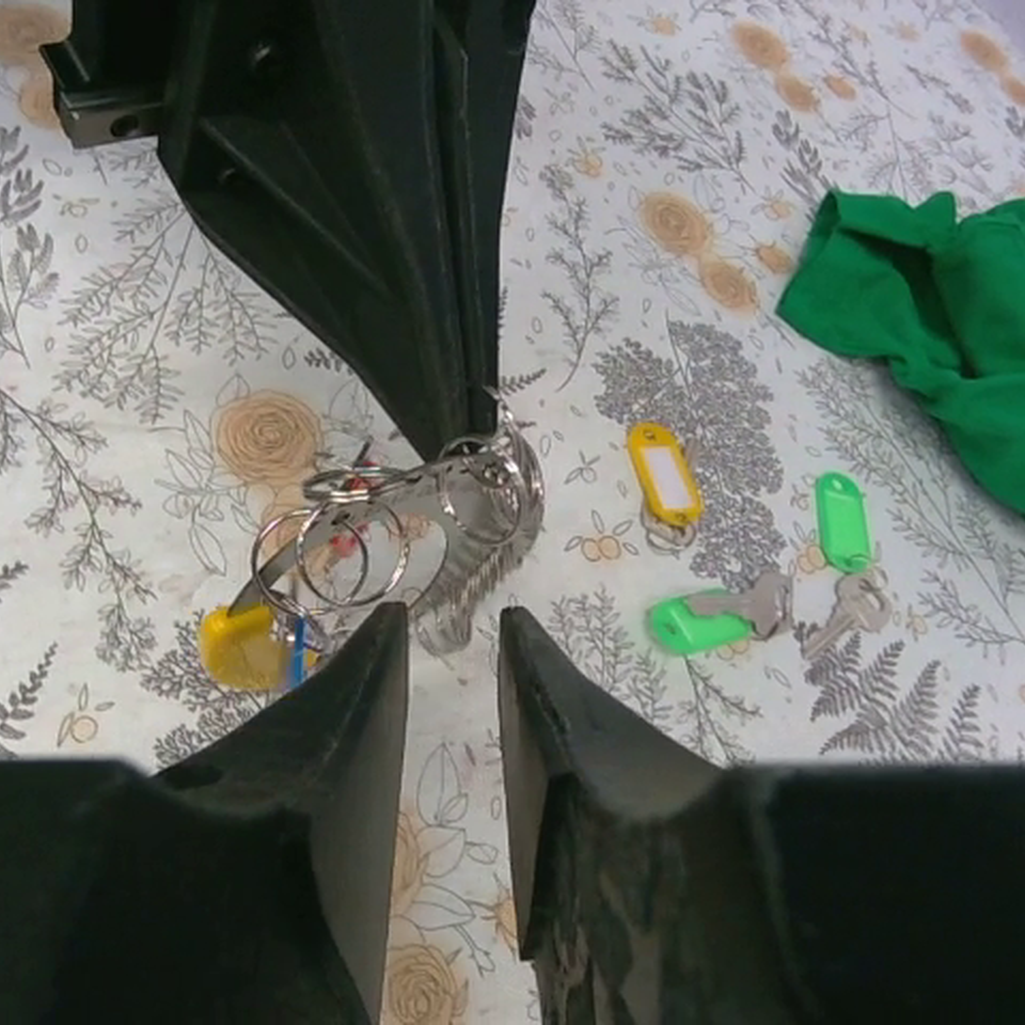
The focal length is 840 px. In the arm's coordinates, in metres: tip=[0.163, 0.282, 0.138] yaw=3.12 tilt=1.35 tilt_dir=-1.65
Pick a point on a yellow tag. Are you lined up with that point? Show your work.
Yellow tag: at (673, 500)
Spot straight below the gripper: (347, 761)
Error right in the picture ~ 0.122 m
Error up in the picture ~ 0.107 m
Picture right, in the arm's axes = (cos(yaw), sin(yaw)) = (cos(3.12), sin(3.12)) = (-1.000, 0.022)
Picture up, in the arm's axes = (-sin(yaw), cos(yaw)) = (-0.022, -1.000)
Move = error right * picture right + error up * picture up = 0.122 * (-1.000, 0.022) + 0.107 * (-0.022, -1.000) = (-0.124, -0.104) m
New position = tip + move = (0.163, 0.282) + (-0.124, -0.104) = (0.039, 0.178) m
Length of the move = sqrt((-0.124)**2 + (-0.104)**2) = 0.162 m
Lined up (within 0.02 m)? 0.162 >= 0.02, so no
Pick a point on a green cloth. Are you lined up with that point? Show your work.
Green cloth: at (996, 314)
Spot straight below the gripper: (347, 761)
Error right in the picture ~ 0.277 m
Error up in the picture ~ 0.205 m
Picture right, in the arm's axes = (cos(yaw), sin(yaw)) = (cos(3.12), sin(3.12)) = (-1.000, 0.022)
Picture up, in the arm's axes = (-sin(yaw), cos(yaw)) = (-0.022, -1.000)
Move = error right * picture right + error up * picture up = 0.277 * (-1.000, 0.022) + 0.205 * (-0.022, -1.000) = (-0.282, -0.199) m
New position = tip + move = (0.163, 0.282) + (-0.282, -0.199) = (-0.119, 0.083) m
Length of the move = sqrt((-0.282)**2 + (-0.199)**2) = 0.345 m
Lined up (within 0.02 m)? 0.345 >= 0.02, so no
